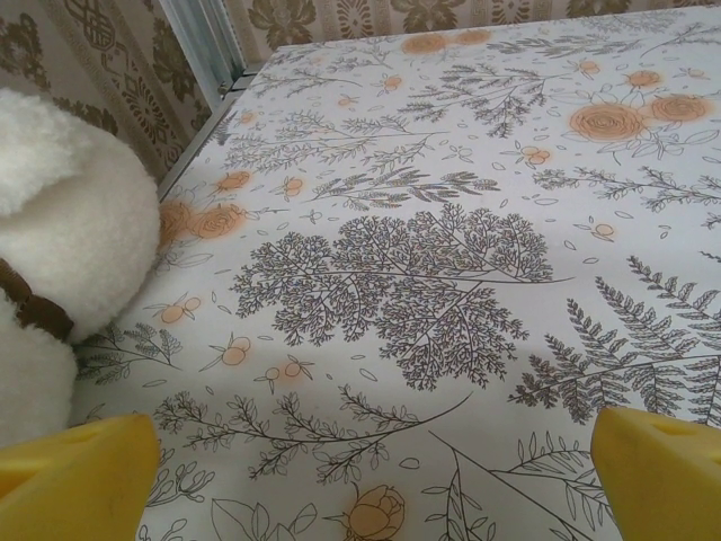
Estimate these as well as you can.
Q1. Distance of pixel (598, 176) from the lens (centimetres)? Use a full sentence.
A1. Seen from the camera, pixel (598, 176) lies at a depth of 23 centimetres.

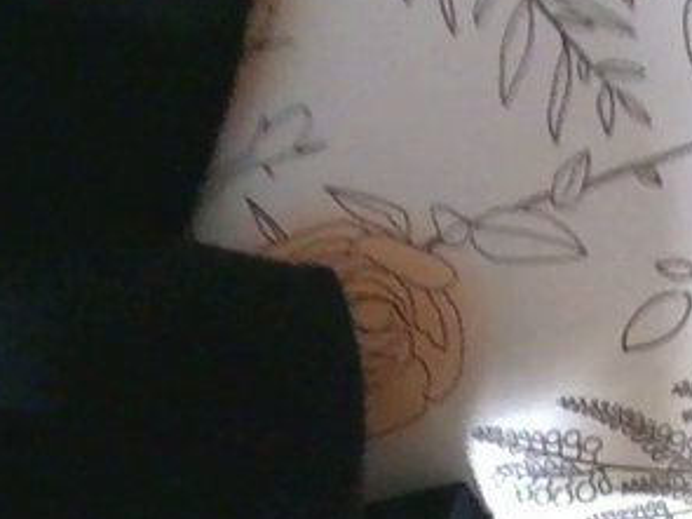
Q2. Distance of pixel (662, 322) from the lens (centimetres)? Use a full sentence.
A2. Seen from the camera, pixel (662, 322) lies at a depth of 10 centimetres.

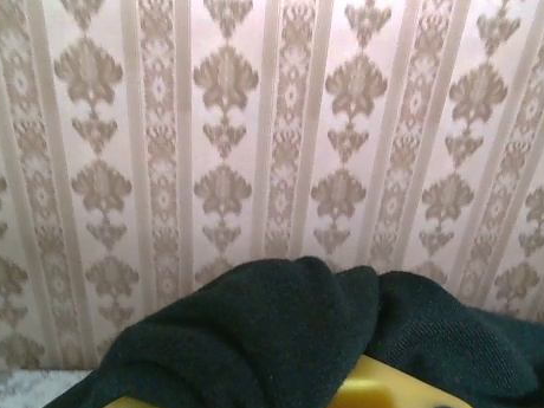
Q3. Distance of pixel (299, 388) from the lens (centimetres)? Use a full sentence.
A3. Seen from the camera, pixel (299, 388) lies at a depth of 7 centimetres.

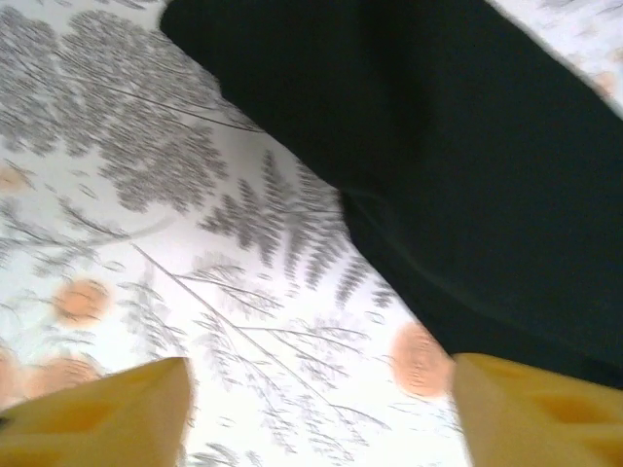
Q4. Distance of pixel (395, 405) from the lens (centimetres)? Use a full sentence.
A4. Seen from the camera, pixel (395, 405) lies at a depth of 20 centimetres.

